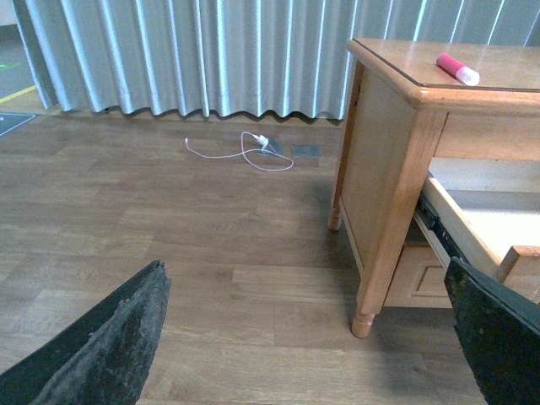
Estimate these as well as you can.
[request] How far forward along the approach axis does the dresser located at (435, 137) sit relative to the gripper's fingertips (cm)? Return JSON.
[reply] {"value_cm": 33.2}
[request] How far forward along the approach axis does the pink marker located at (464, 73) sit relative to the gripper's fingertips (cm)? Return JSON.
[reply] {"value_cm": 34.4}
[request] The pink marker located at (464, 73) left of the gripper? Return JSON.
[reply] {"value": false}
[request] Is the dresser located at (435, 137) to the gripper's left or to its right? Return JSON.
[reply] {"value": "right"}
